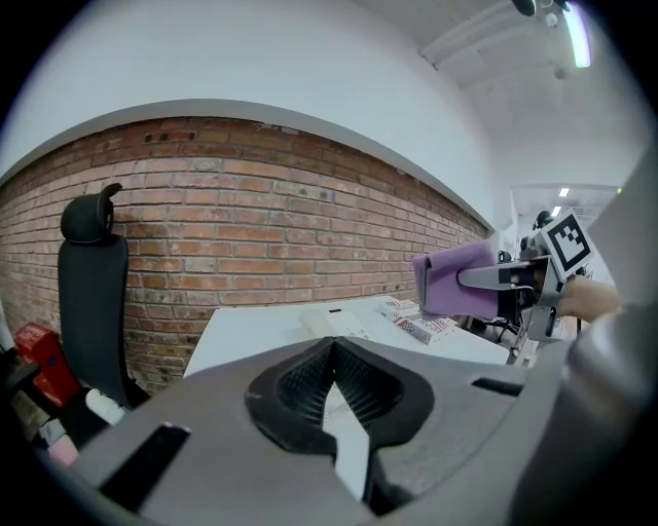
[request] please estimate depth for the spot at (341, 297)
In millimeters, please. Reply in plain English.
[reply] Roughly 709 mm from the viewpoint.
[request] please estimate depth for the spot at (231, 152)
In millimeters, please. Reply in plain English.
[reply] Roughly 431 mm from the viewpoint.
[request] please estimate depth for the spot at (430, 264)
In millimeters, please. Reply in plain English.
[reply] Roughly 216 mm from the viewpoint.
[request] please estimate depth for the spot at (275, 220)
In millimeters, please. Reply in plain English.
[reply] Roughly 538 mm from the viewpoint.
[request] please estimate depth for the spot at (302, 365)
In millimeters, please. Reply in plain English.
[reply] Roughly 71 mm from the viewpoint.
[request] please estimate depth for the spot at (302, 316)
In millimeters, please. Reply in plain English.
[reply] Roughly 367 mm from the viewpoint.
